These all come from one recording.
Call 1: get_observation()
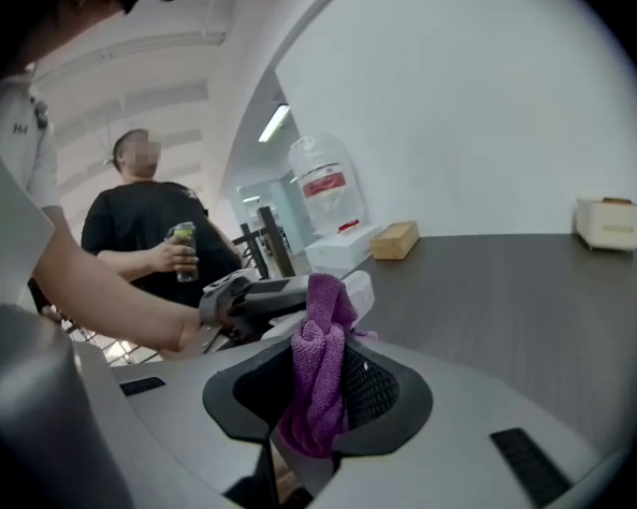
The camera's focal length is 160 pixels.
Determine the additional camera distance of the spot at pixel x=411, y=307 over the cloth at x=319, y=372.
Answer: approximately 21.3 centimetres
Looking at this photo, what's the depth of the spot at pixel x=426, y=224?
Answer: approximately 60.4 centimetres
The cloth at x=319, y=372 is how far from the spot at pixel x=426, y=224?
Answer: approximately 71.3 centimetres
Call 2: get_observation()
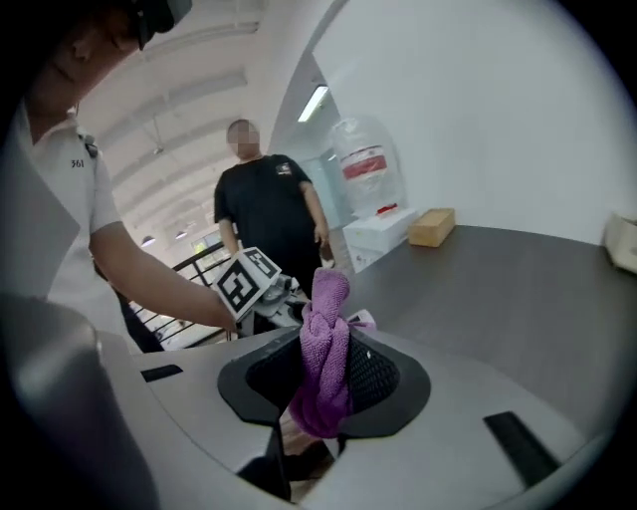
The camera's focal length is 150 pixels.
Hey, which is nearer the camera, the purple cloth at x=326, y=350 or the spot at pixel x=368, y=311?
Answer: the purple cloth at x=326, y=350
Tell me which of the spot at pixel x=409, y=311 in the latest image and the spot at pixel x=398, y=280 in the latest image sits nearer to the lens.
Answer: the spot at pixel x=409, y=311 in the latest image
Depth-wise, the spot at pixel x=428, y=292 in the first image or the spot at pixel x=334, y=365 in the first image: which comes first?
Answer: the spot at pixel x=334, y=365 in the first image
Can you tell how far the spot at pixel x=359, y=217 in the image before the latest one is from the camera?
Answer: approximately 70.8 centimetres
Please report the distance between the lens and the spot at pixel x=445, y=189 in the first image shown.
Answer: approximately 49.1 centimetres
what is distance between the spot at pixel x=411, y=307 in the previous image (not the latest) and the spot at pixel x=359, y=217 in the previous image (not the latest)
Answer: approximately 49.5 centimetres
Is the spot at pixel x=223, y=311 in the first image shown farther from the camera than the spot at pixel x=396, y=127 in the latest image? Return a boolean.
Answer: false
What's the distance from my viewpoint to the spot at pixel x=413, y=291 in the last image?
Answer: approximately 32.5 centimetres
